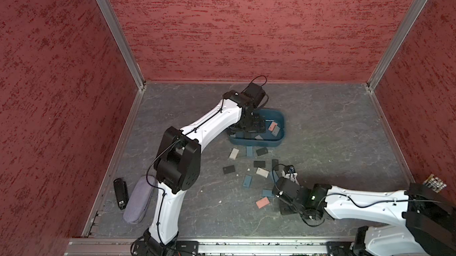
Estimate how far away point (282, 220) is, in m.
0.827
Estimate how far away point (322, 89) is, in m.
1.215
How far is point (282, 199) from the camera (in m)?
0.673
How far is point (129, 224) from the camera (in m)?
0.798
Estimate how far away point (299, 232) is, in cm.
79.9
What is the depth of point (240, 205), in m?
0.856
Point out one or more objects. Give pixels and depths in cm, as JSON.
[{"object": "pink eraser", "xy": [263, 202], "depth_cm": 85.6}]
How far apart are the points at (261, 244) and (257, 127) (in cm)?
38.0
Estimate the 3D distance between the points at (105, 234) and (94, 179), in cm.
21.3
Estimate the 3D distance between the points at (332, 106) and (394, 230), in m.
0.652
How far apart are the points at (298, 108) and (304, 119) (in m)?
0.067
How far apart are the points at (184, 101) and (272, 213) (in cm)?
63.4
